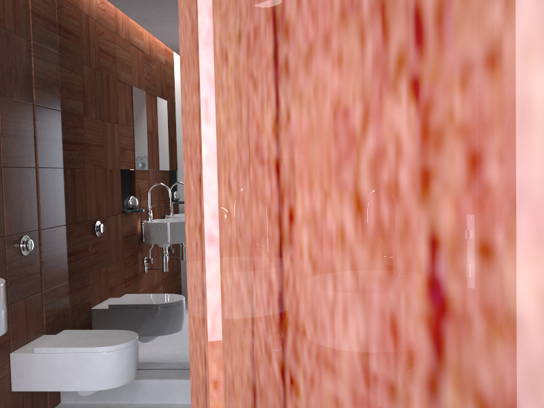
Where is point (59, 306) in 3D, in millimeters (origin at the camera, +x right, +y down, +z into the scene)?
(-1153, 559, 3306)

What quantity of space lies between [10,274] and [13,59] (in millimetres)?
1016

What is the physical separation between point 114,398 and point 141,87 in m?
1.70

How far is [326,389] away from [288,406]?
0.06 meters

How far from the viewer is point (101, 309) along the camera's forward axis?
3.41 m

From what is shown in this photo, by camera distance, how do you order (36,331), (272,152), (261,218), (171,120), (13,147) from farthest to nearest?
(171,120)
(36,331)
(13,147)
(261,218)
(272,152)

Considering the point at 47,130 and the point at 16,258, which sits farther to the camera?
the point at 47,130

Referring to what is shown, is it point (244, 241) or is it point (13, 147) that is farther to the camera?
point (13, 147)

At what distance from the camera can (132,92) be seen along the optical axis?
10.9ft

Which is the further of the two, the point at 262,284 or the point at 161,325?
the point at 161,325

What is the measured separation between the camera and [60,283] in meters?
3.32

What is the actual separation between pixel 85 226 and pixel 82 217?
0.05 meters

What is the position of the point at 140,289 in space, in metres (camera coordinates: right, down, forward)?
(-0.73, 0.48, 3.38)

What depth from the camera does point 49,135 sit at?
3232 mm

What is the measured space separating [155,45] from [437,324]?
3306mm

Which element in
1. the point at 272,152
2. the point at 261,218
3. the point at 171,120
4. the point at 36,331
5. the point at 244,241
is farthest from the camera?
the point at 171,120

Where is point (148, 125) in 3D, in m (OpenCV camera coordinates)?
(-0.68, -0.43, 3.33)

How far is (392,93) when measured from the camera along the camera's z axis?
0.22m

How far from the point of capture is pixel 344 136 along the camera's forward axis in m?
0.26

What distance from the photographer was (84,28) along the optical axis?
3340 mm

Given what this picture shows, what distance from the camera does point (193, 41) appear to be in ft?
1.72

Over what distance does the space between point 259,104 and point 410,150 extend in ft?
0.58

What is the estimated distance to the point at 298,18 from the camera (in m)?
0.31
